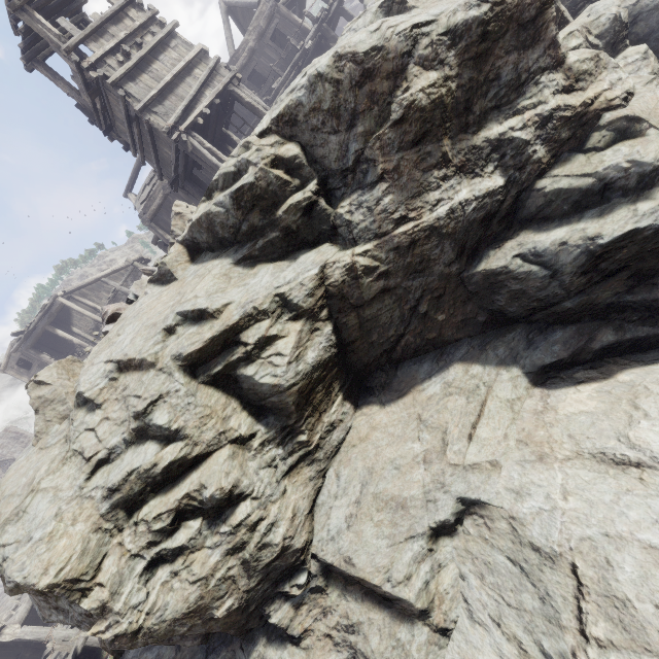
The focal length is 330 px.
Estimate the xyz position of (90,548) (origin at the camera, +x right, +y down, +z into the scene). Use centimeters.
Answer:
(-291, 266, 401)

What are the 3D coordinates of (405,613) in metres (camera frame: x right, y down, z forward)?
(0.90, 3.39, 3.94)

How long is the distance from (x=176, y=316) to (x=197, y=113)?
10318 mm

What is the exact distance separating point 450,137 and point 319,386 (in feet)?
12.2

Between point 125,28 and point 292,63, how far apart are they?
28.6 ft

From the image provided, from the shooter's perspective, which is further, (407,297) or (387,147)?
(407,297)

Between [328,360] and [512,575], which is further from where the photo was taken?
[328,360]

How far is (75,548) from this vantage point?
155 inches

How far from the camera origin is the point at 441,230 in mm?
4320

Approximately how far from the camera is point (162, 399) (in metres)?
4.29

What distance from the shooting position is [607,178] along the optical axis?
376cm

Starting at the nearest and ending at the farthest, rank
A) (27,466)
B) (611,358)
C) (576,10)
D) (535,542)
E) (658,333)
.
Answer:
(535,542) < (658,333) < (611,358) < (27,466) < (576,10)

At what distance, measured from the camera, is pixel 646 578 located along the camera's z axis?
2668 mm

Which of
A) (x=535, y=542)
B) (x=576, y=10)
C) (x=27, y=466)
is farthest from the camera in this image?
(x=576, y=10)

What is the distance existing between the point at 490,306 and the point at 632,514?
9.23 ft

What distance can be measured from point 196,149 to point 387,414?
37.4 feet

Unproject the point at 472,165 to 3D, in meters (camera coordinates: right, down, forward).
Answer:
(1.84, -2.12, 4.25)

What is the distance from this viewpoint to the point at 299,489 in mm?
4660

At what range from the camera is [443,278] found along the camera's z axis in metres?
4.71

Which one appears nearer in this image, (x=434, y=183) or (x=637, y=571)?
(x=637, y=571)

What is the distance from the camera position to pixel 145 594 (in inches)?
160

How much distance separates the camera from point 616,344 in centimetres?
432

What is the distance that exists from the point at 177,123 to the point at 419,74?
10.5 m
